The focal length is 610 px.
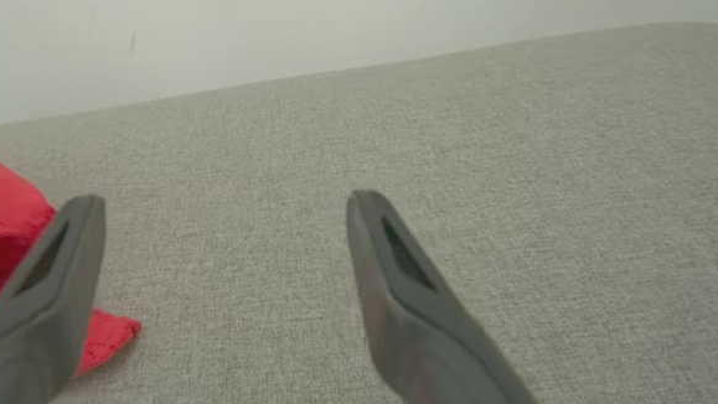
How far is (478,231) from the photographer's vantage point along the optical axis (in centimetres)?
26.7

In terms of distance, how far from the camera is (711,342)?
0.218 meters

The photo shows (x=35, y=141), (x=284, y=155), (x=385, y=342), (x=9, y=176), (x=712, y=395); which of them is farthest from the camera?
(x=35, y=141)

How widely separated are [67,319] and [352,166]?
0.236 meters

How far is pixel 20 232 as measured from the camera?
0.705 feet

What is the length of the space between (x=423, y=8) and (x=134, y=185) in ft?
1.227

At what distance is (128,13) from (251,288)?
16.43 inches

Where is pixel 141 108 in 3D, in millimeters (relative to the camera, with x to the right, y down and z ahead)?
(-152, -67, 410)

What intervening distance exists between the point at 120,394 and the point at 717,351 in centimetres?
19.8

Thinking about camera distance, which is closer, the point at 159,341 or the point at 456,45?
the point at 159,341

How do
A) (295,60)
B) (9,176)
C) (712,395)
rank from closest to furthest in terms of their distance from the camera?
(712,395) → (9,176) → (295,60)

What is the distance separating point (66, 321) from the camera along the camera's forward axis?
3.21 inches

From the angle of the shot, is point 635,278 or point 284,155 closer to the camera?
point 635,278

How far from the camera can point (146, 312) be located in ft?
0.766

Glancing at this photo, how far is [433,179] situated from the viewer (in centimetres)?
29.9

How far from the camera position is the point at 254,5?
0.568m

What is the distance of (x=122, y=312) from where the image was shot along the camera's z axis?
0.234 meters

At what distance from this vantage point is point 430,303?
8.9cm

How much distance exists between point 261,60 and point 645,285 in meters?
0.442

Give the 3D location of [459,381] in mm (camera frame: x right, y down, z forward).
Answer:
(12, 22, 79)

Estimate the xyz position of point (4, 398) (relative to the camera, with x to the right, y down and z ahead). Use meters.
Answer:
(-0.042, 0.024, 0.067)

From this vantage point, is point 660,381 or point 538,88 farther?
point 538,88

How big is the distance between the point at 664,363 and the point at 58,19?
0.557 m
